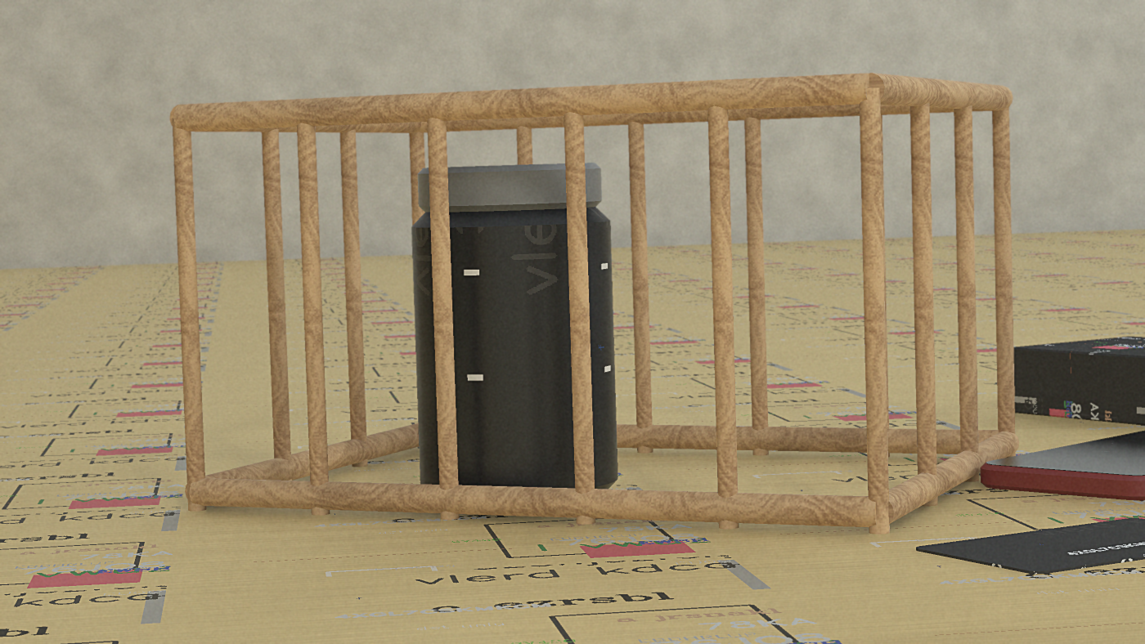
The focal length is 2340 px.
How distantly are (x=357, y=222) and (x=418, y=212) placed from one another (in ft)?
0.185

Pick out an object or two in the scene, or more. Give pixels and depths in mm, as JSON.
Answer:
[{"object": "jar", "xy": [514, 328], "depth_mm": 770}]

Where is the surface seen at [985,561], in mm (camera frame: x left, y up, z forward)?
(-114, -66, 647)

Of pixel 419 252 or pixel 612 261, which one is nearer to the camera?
pixel 419 252

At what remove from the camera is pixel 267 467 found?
0.840 meters

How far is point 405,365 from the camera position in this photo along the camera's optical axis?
4.545 ft

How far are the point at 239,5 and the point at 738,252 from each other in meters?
0.799

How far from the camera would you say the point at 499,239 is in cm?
76.8

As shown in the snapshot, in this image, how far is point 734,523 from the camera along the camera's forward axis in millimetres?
725

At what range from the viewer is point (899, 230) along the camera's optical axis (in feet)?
11.213

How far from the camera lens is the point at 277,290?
2.787 feet

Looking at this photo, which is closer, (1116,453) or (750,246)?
(1116,453)

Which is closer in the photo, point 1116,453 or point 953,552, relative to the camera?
point 953,552

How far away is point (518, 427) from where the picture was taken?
0.772 metres

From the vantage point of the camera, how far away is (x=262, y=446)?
0.988 metres

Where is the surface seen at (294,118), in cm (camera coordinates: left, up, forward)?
(9.2, 6.7, 77.3)

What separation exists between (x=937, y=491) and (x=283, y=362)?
24.6 cm

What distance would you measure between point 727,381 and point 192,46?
2633mm
